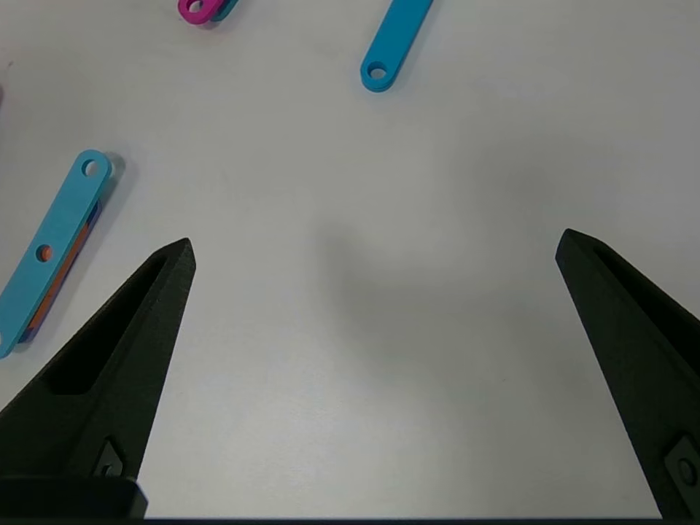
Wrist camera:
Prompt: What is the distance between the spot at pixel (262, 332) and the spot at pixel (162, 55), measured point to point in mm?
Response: 164mm

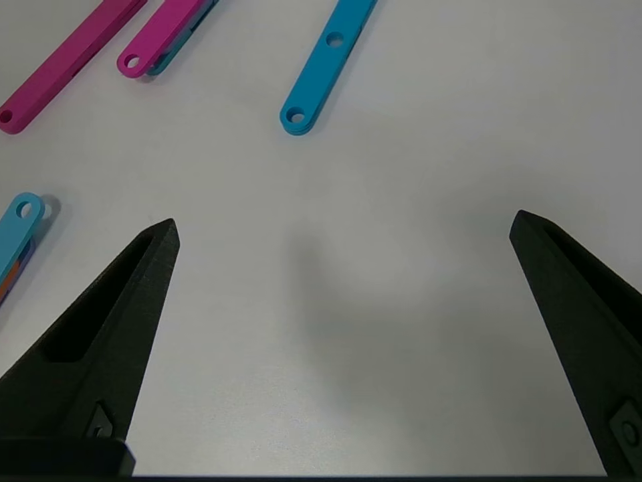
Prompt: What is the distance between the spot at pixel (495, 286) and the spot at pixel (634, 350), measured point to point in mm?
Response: 125mm

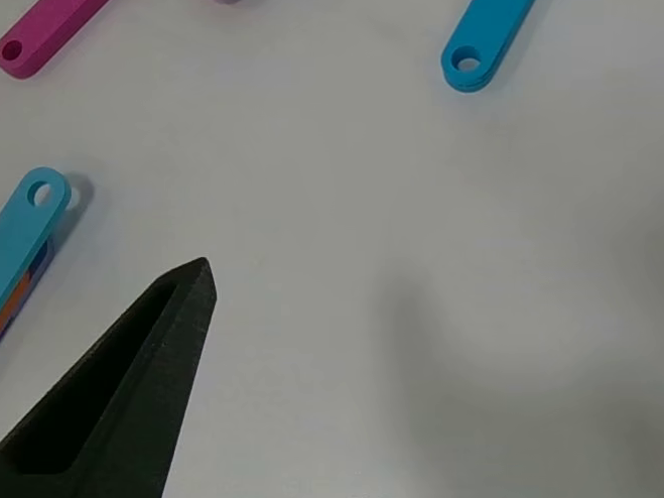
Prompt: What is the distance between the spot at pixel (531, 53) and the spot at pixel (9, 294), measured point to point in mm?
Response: 198mm

